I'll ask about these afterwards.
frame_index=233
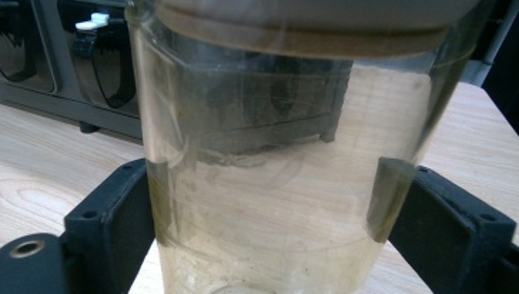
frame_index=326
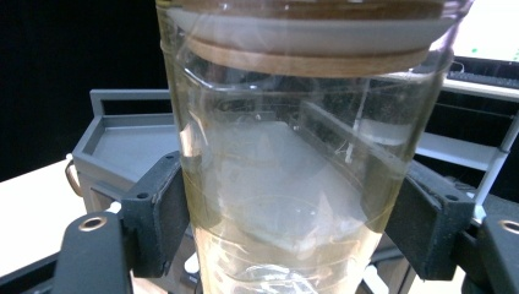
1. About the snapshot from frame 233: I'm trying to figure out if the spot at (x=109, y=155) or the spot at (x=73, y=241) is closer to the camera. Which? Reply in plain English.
The spot at (x=73, y=241) sits closer.
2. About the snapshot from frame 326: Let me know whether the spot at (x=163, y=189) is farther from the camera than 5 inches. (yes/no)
No
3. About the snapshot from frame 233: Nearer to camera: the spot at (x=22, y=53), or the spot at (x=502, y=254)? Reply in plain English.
The spot at (x=502, y=254) is in front.
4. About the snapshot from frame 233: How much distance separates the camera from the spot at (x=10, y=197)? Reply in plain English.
It's roughly 8.0 inches from the lens.
